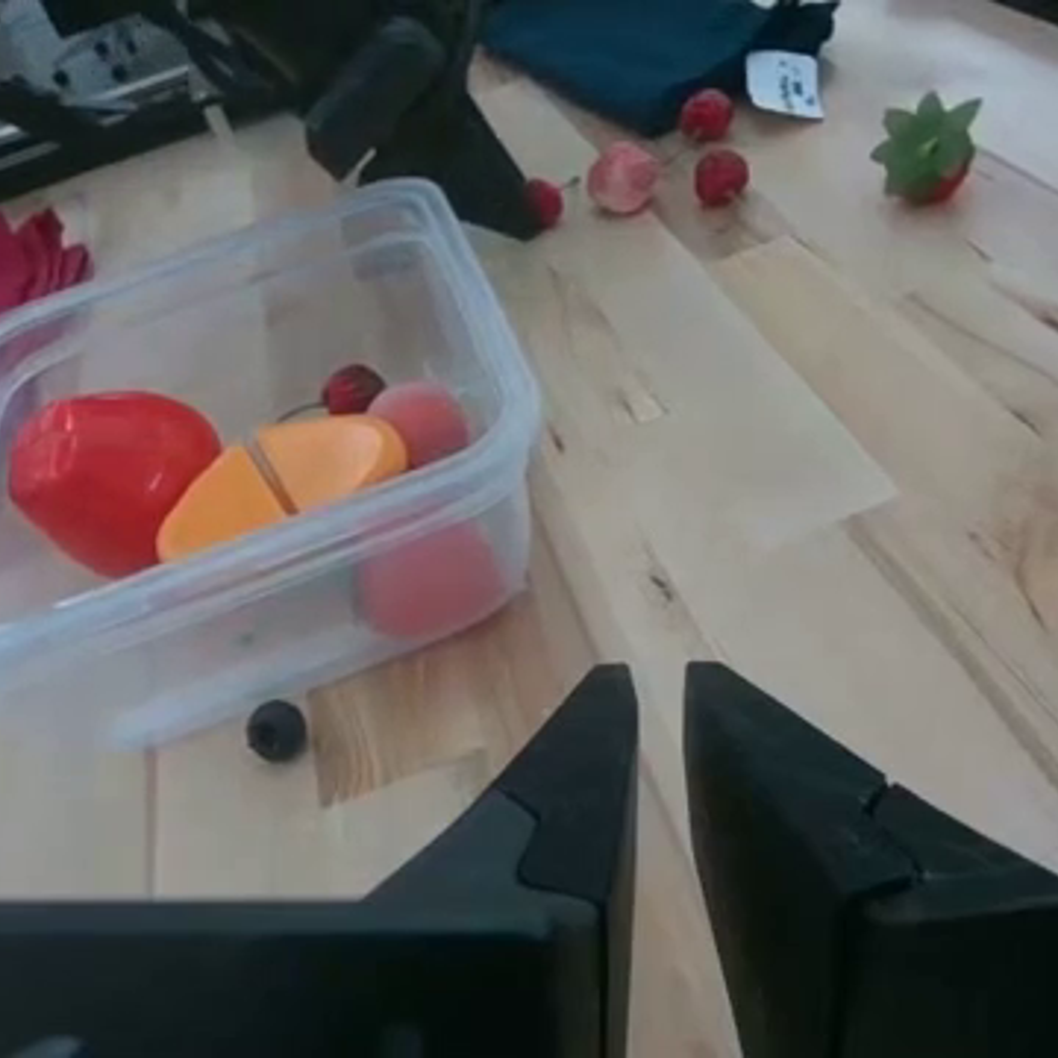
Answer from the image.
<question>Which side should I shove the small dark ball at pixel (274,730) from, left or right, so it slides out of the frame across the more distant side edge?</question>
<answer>Left.</answer>
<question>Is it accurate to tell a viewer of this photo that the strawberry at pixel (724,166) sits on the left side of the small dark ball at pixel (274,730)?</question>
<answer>No.</answer>
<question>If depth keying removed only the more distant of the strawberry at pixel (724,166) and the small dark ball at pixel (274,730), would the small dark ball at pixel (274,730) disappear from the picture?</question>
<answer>No.</answer>
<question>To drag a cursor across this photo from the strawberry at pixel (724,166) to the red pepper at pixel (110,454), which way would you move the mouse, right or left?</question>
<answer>Left.</answer>
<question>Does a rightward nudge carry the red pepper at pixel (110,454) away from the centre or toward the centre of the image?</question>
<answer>Toward the centre.</answer>
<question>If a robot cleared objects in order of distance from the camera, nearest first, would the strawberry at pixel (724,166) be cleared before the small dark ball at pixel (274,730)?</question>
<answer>No.</answer>
